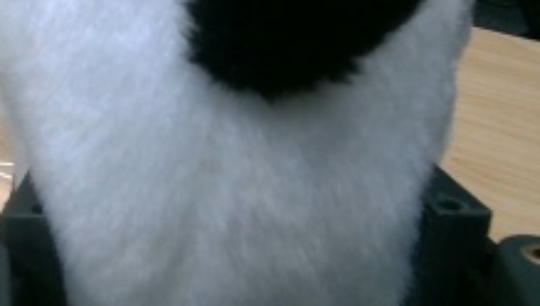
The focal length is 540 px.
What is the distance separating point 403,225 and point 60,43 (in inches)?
1.99

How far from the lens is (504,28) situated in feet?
6.519

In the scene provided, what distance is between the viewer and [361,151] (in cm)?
6.8

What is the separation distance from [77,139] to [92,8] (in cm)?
1.6

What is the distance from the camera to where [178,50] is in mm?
60

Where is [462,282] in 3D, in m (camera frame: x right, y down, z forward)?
(0.026, 0.018, 0.080)

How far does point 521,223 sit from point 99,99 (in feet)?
0.973

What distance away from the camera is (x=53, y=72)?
6.3cm

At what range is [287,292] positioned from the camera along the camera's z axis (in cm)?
6.8

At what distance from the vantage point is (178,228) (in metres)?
0.064

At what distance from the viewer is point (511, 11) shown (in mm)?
2107

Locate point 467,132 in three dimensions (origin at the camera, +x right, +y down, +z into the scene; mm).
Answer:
(123, -14, 368)

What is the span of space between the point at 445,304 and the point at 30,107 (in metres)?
0.063

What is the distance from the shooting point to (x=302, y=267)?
68 millimetres

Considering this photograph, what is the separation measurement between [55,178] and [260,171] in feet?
0.086

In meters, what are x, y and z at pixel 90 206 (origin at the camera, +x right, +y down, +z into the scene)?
(-0.022, 0.007, 0.065)

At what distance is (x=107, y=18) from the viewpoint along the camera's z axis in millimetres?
59
